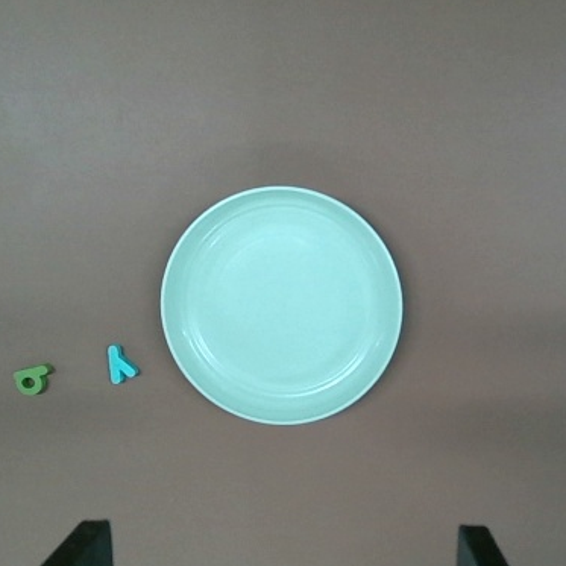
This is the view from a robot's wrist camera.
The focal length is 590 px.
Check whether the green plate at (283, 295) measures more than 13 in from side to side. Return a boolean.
false

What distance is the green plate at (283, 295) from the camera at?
The green plate at (283, 295) sits about 19.7 in away.

